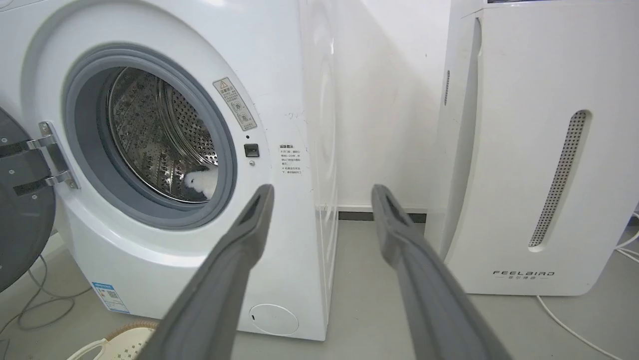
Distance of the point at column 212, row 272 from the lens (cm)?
Approximately 7.0 centimeters.
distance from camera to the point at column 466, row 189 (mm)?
Approximately 555 millimeters.
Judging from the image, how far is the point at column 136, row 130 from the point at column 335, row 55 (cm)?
Approximately 59.1 centimeters.
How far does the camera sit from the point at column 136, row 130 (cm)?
Approximately 57.6 centimeters.
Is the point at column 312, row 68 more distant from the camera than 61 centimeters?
No.
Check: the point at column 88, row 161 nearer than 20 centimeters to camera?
No.
